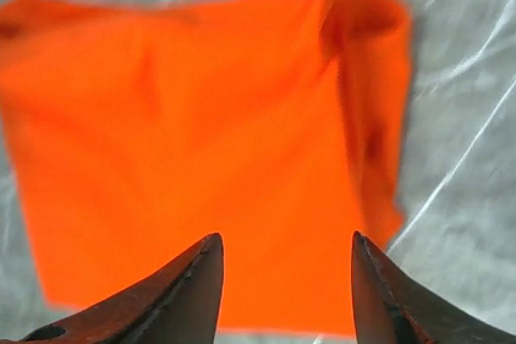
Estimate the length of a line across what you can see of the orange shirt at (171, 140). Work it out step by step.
Actual size ≈ 23.2 cm
Endpoints: (4, 132), (399, 152)
Apparent size = √((399 - 4)² + (152 - 132)²) = 396 px
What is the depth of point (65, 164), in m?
0.29
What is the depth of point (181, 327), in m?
0.10
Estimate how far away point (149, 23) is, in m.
0.22
